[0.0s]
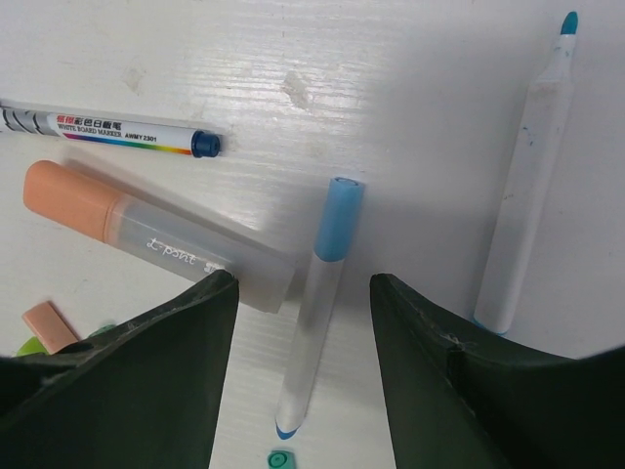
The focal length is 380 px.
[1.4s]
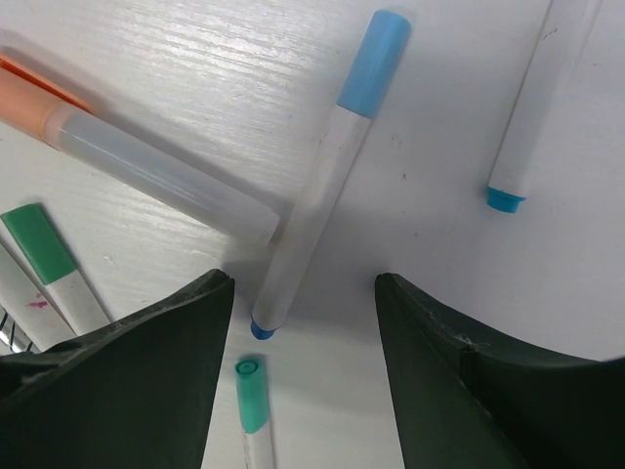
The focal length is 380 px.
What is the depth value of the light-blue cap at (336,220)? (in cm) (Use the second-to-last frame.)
The depth of the light-blue cap at (336,220) is 14.4 cm.
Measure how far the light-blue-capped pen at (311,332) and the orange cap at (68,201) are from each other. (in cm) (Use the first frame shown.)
As the crow flies, the light-blue-capped pen at (311,332) to the orange cap at (68,201) is 11.4 cm.
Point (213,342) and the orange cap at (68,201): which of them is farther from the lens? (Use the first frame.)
Between point (213,342) and the orange cap at (68,201), the more distant from the lens is the orange cap at (68,201).
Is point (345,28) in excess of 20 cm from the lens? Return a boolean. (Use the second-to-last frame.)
false
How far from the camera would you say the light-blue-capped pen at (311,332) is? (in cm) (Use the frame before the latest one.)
Relative to the camera, the light-blue-capped pen at (311,332) sits at a depth of 16.5 cm.
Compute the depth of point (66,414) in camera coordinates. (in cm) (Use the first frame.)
The distance between the lens and point (66,414) is 5.0 cm.
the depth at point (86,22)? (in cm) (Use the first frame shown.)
The camera is separated from point (86,22) by 14.9 cm.
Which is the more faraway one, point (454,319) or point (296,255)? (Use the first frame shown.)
Between point (454,319) and point (296,255), the object deeper in the scene is point (296,255).
